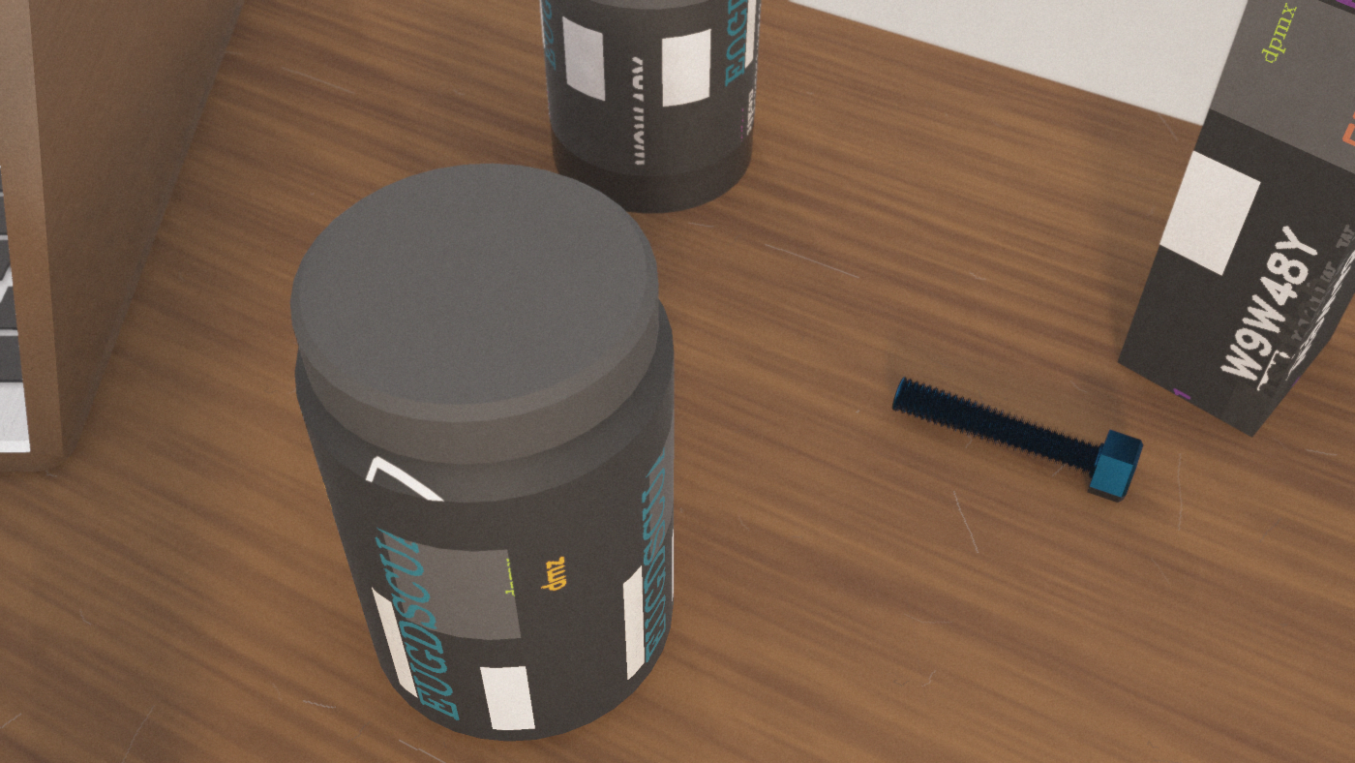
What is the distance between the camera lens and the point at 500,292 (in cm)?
24.1

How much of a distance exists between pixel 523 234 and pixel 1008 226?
0.706 feet

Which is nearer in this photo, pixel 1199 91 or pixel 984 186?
pixel 984 186

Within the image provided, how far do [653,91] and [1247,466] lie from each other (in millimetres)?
190

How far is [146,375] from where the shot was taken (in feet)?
1.244

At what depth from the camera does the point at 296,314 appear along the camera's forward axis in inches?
9.38

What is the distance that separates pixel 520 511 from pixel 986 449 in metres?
0.165

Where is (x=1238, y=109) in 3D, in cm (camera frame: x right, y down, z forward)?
(12.8, -6.2, 31.3)

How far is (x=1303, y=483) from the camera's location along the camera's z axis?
0.356 metres

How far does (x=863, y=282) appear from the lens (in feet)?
1.328

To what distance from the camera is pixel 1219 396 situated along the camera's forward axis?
36.4 centimetres

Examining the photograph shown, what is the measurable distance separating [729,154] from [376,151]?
0.379 ft

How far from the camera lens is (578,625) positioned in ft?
0.894

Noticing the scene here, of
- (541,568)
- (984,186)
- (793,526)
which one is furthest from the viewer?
(984,186)

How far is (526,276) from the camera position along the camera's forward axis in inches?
9.58

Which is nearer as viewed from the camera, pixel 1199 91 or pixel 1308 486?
pixel 1308 486

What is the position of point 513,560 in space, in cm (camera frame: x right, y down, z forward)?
(-3.0, 3.2, 24.9)
